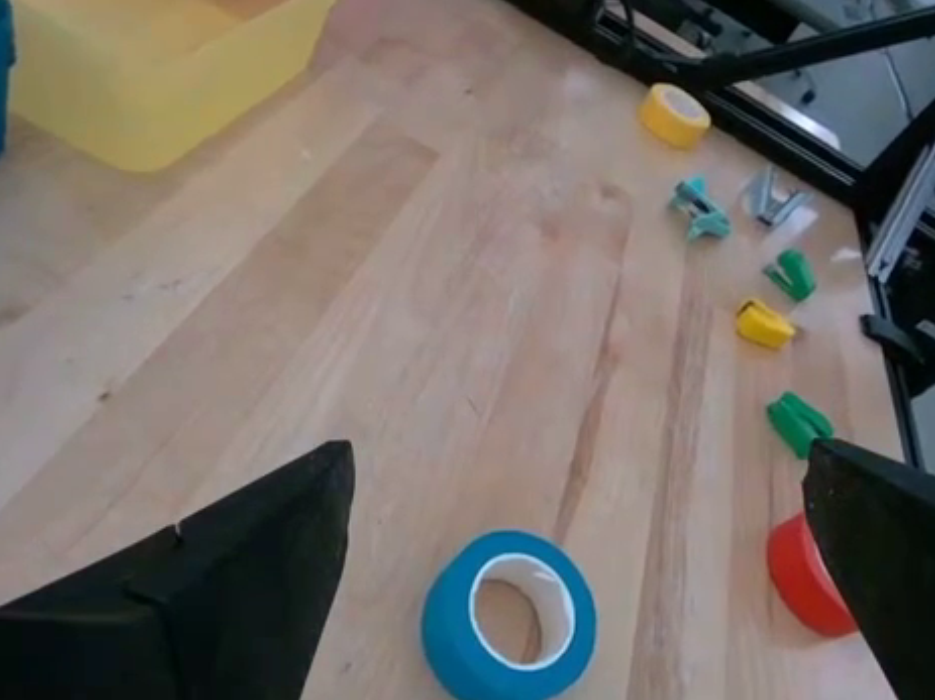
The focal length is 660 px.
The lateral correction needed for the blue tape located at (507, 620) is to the left.
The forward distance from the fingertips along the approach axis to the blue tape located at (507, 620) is 10.8cm.
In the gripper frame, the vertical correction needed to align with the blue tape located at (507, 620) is 13.4cm down.
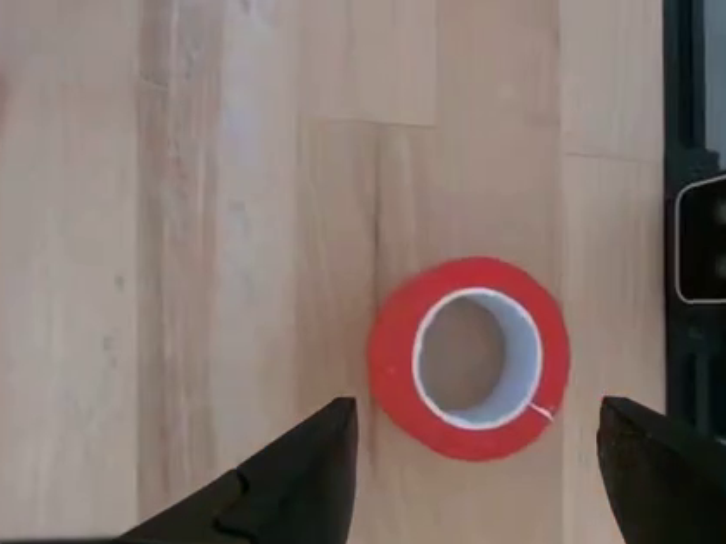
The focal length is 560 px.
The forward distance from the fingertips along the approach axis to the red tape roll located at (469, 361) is 7.8cm.
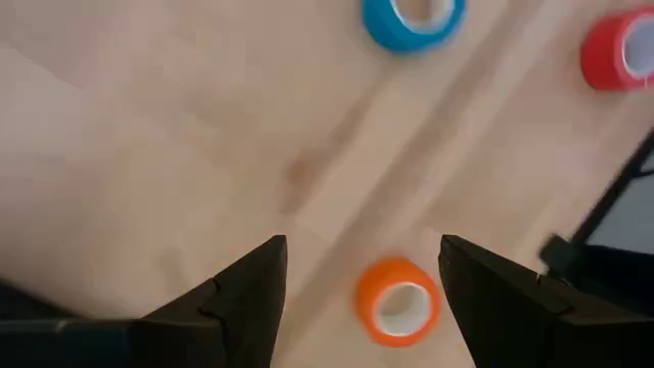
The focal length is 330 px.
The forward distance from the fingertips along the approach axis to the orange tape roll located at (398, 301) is 11.1cm.
